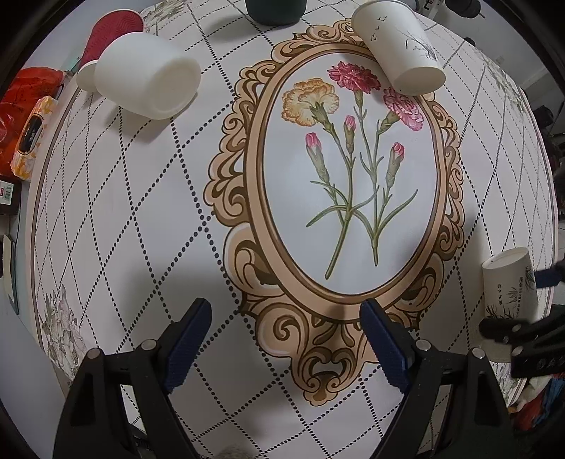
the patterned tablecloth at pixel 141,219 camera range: 151 mm
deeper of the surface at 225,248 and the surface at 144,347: the surface at 225,248
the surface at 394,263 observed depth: 148 mm
